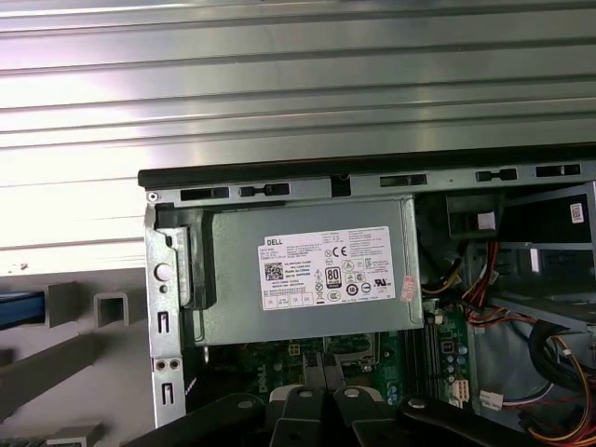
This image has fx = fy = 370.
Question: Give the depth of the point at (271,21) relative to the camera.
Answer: 383 millimeters

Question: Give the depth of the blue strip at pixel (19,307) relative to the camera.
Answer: 295 millimeters

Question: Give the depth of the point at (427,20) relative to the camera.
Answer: 388 millimeters

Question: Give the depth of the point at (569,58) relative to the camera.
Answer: 393 millimeters

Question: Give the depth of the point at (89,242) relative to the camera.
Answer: 369 millimeters

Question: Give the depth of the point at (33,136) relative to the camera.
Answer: 371 millimeters

